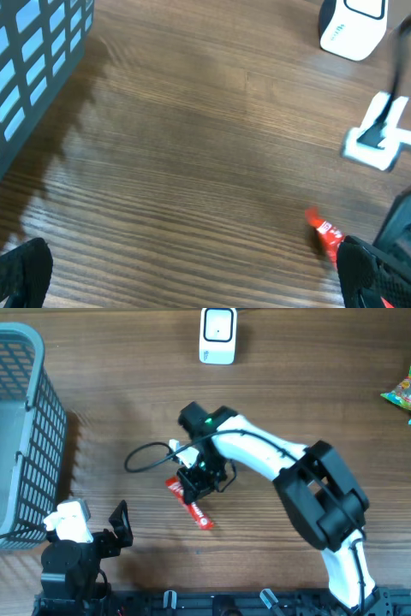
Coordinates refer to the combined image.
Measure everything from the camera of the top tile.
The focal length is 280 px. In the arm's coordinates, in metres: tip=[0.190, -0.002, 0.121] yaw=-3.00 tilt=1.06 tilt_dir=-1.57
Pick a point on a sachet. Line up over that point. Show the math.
Sachet: pixel (324, 233)
Going straight down, the gripper lands at: (150, 299)
Offset right in the image: about 0.155 m
Offset up in the image: about 0.058 m
Image right, in the arm's axes = (cos(yaw), sin(yaw)) = (cos(-3.00), sin(-3.00)) = (-0.990, -0.141)
Image up, in the arm's axes = (-sin(yaw), cos(yaw)) = (0.141, -0.990)
Move = offset right * image right + offset up * image up = 0.155 * (-0.990, -0.141) + 0.058 * (0.141, -0.990) = (-0.145, -0.079) m
Target = tip + move = (0.190, -0.002) + (-0.145, -0.079) = (0.045, -0.081) m
Distance to move = sqrt((-0.145)^2 + (-0.079)^2) = 0.165 m
Lined up already (within 0.02 m)? 0.165 >= 0.02, so no
